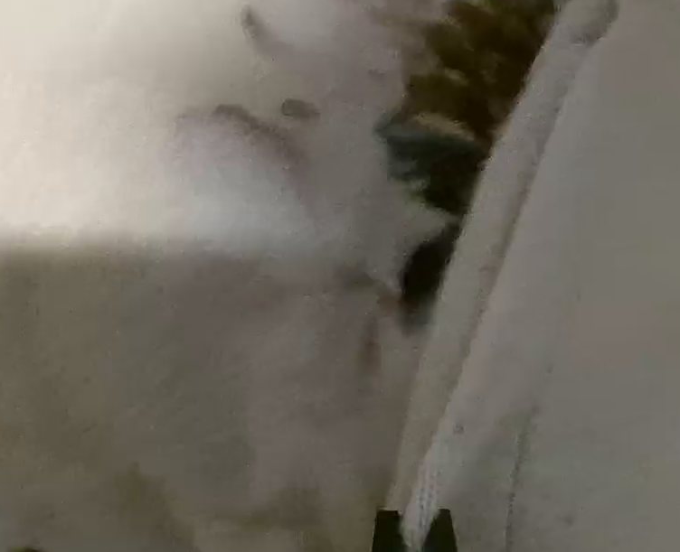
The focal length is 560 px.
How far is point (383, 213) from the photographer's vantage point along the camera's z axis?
175 mm

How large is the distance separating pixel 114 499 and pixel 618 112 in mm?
249

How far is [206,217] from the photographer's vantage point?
14.8cm

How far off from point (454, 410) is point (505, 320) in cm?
3.6

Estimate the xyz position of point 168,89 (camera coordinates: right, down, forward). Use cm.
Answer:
(-5.1, -5.6, 15.3)

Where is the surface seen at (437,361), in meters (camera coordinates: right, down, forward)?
(0.028, 0.024, 0.154)

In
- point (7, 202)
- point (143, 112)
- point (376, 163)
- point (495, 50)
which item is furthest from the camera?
point (495, 50)

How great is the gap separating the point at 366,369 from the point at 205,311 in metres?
0.049

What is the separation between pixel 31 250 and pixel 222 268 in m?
0.052

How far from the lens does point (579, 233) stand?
0.195m

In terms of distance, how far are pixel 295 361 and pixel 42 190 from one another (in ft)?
0.275

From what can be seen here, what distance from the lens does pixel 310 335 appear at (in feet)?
0.503

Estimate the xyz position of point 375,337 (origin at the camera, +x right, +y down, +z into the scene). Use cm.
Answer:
(1.1, 1.8, 16.2)

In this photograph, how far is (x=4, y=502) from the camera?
4.16 inches

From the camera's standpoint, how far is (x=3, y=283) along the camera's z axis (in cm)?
11.9

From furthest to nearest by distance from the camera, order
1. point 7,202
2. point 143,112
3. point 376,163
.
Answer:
point 376,163
point 143,112
point 7,202

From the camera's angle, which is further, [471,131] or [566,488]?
[471,131]

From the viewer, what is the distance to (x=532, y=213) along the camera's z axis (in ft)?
0.599

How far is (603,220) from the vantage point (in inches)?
8.02

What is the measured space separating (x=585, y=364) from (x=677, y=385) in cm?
6.2

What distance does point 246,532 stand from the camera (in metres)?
0.130

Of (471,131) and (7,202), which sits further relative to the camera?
(471,131)

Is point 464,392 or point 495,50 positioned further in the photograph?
point 495,50
